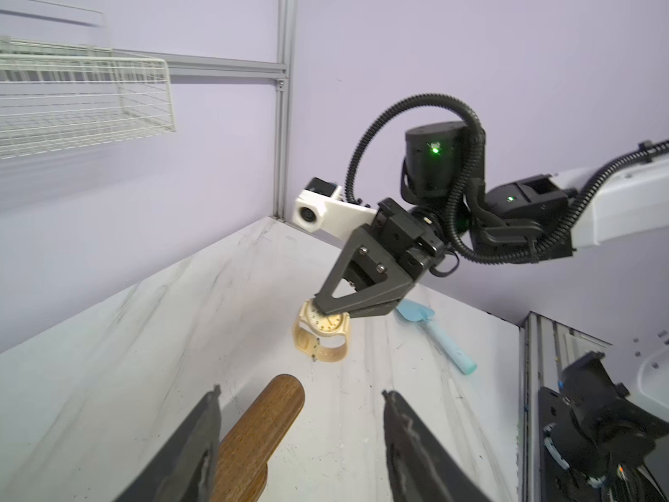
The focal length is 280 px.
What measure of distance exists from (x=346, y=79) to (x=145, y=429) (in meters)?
0.755

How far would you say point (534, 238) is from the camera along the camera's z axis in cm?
26.7

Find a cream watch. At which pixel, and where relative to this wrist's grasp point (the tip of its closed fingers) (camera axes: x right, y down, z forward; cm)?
(320, 331), offset (-0.2, 1.0, 12.6)

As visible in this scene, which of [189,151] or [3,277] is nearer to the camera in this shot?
[3,277]

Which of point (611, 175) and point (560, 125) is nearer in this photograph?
point (611, 175)

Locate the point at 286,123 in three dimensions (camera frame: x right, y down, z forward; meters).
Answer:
(-0.144, -0.346, 0.802)

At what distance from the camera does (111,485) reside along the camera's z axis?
30.1 centimetres

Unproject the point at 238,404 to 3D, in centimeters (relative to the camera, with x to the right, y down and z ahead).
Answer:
(-14.3, 21.1, 40.3)

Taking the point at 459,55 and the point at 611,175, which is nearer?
the point at 611,175

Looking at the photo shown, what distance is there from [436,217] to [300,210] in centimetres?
13.4

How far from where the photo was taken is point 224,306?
553mm

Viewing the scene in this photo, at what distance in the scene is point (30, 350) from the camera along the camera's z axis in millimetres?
402

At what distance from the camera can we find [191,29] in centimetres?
50.5

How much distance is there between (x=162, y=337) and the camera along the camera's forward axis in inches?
18.39

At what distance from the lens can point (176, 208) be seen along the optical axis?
1.996ft

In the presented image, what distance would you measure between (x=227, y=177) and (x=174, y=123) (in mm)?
343

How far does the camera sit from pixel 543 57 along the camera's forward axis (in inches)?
20.76

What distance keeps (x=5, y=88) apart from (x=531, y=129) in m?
0.820
